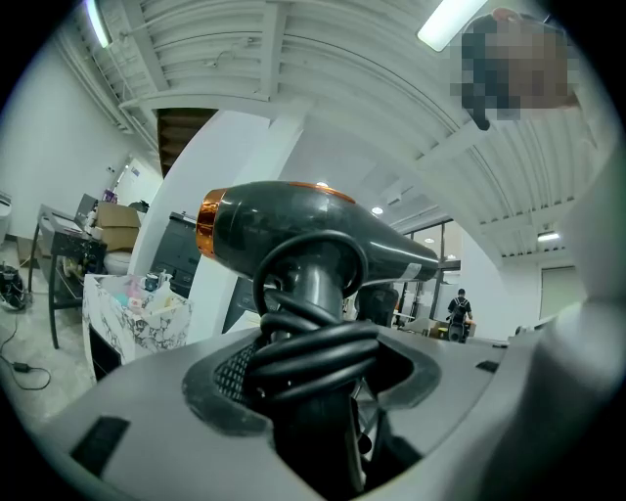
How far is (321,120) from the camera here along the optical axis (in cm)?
122.8

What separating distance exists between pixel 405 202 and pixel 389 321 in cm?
542.3

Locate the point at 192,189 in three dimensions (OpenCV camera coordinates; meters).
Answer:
(-1.216, -0.636, 1.180)

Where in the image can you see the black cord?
[313, 356]

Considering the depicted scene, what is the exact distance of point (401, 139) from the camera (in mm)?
1300

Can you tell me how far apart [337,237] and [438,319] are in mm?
5948

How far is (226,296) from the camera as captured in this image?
0.898m

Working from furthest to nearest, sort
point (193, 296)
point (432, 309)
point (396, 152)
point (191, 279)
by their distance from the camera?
point (432, 309), point (396, 152), point (191, 279), point (193, 296)

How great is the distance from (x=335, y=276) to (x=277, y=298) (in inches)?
1.65

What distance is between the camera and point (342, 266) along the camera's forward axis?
104mm

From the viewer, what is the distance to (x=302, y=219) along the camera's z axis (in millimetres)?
97

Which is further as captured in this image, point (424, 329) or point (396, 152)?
point (424, 329)

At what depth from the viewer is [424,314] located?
13.773ft

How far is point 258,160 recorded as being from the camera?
0.966 m

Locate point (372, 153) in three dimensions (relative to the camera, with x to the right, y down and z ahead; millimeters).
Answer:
(672, -1124, 1423)

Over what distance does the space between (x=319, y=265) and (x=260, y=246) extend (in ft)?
0.141

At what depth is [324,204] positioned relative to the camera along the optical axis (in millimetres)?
100

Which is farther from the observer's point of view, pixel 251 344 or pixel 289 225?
pixel 289 225
